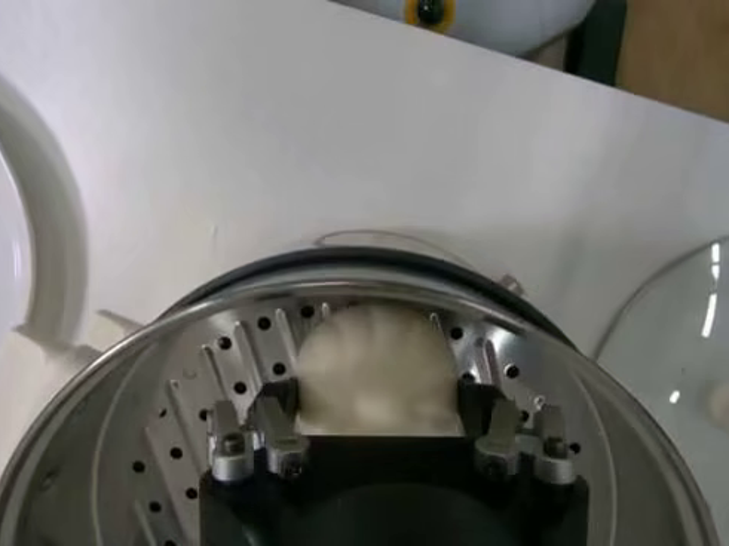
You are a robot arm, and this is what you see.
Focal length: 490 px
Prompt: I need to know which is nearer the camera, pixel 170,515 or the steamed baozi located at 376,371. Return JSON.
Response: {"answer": "steamed baozi located at 376,371"}

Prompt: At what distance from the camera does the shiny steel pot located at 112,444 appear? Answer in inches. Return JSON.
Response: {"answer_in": 10.1}

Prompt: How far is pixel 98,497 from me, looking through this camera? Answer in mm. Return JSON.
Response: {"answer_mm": 260}

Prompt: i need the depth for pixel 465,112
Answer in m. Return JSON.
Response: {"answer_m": 0.365}

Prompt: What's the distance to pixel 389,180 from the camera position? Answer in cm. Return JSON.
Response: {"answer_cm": 37.4}

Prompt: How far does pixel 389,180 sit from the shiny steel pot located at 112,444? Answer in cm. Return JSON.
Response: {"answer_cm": 25.4}

